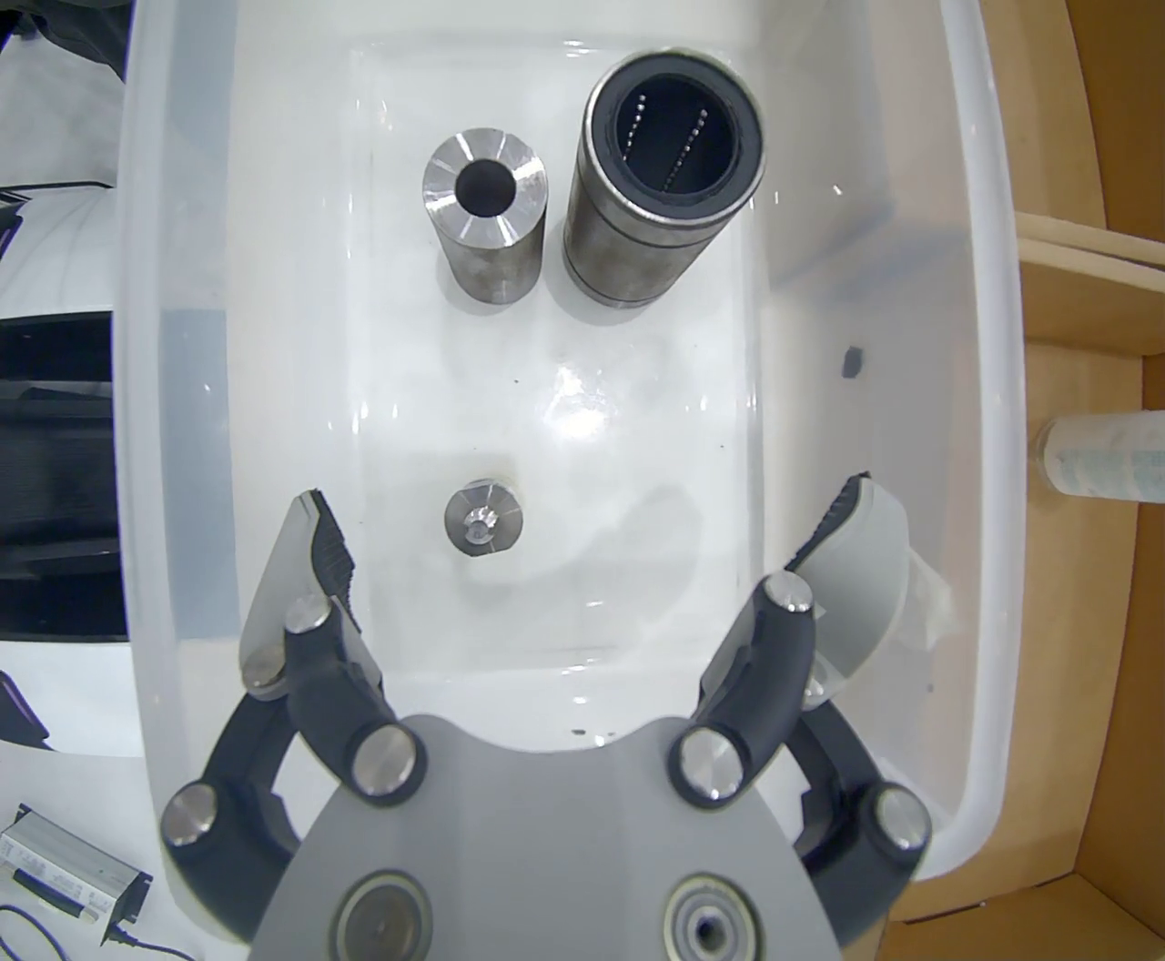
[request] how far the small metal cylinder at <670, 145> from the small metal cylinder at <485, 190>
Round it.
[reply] 6 cm.
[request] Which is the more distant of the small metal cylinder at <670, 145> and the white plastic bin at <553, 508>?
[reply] The white plastic bin.
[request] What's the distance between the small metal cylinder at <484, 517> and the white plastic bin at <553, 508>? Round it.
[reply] 5 cm.
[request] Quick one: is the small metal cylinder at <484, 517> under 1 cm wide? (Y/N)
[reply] N.
